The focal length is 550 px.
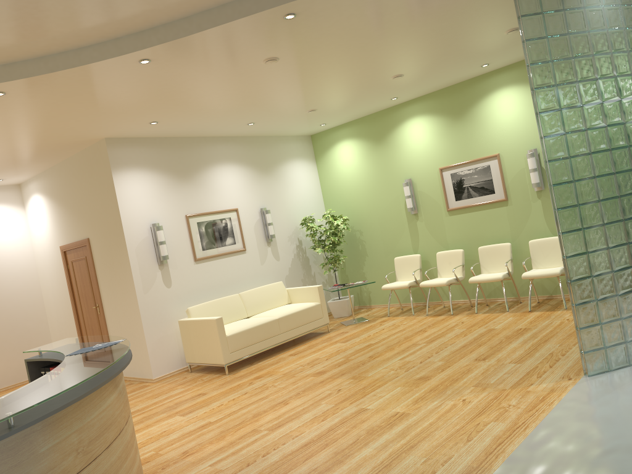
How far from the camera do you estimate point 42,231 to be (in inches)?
359

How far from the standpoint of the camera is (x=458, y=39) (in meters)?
5.97

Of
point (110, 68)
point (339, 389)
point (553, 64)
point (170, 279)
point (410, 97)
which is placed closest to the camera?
point (553, 64)

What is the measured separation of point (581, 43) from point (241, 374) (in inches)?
203

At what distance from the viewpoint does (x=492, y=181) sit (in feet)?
26.5

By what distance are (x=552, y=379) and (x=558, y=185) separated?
1624mm

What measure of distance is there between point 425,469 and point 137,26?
393 cm

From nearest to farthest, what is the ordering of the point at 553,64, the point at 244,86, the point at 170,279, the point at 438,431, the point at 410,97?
1. the point at 438,431
2. the point at 553,64
3. the point at 244,86
4. the point at 170,279
5. the point at 410,97

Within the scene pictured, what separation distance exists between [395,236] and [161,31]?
5808mm

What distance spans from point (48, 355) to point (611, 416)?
405cm

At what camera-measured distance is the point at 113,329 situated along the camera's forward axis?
7.93m

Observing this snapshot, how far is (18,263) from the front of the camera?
931 centimetres

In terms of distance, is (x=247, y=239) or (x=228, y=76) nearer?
(x=228, y=76)

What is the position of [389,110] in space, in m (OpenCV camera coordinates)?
(1.22, -2.11, 9.09)

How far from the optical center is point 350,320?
29.7ft

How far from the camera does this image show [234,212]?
345 inches

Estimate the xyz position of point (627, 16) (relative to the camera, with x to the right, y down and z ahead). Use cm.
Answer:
(268, -189, 470)

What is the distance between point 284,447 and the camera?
14.0ft

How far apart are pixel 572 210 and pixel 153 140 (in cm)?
568

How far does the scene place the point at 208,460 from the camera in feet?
14.1

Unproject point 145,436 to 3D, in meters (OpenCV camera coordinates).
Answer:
(-1.62, 1.89, 5.19)

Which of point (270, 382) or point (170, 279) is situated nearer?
point (270, 382)

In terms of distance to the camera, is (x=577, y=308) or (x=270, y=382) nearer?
(x=577, y=308)
